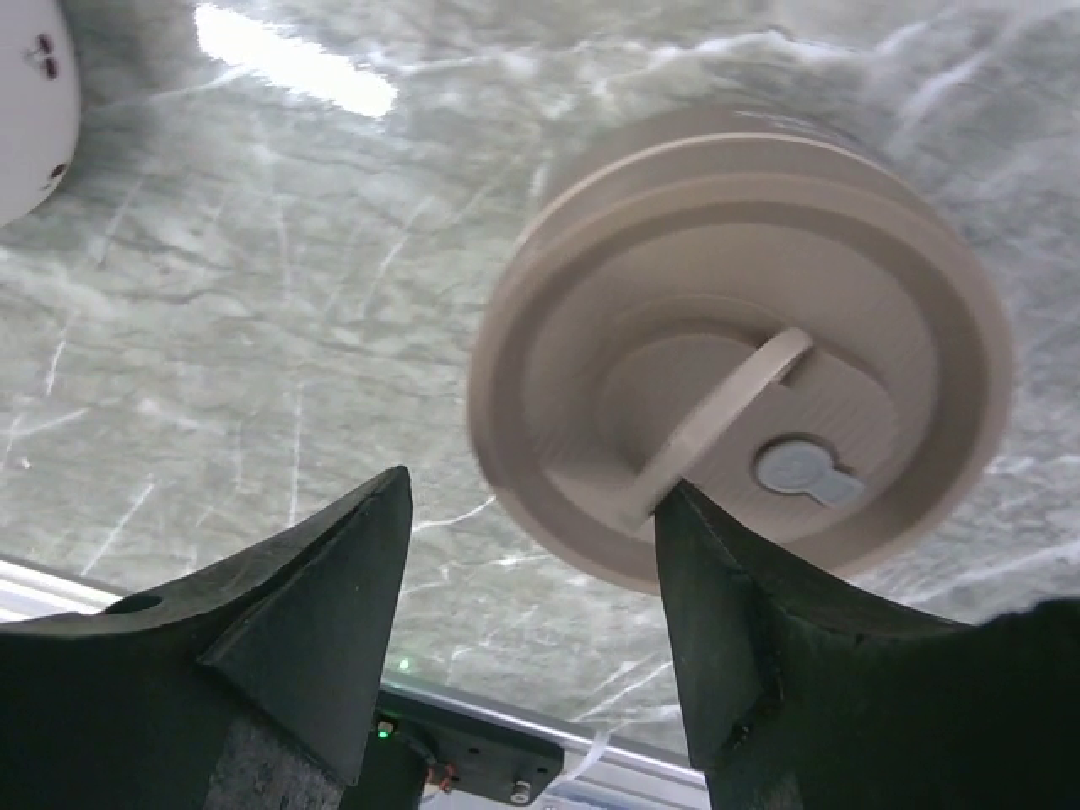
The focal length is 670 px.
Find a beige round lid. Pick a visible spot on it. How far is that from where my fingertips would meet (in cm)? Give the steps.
Where the fingertips would meet: at (529, 483), depth: about 14.9 cm
Beige round lid: at (733, 311), depth: about 13.3 cm
Ahead = object depth - fingertip depth = 13.3 - 14.9 = -1.6 cm
Right of the fingertips: about 4.1 cm
Down from the fingertips: about -3.6 cm
Straight-line distance = sqrt(ahead^2 + right^2 + down^2) = sqrt((-1.6)^2 + 4.1^2 + (-3.6)^2) = 5.7 cm
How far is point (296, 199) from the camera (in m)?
0.192
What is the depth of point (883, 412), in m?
0.140
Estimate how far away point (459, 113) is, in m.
0.173
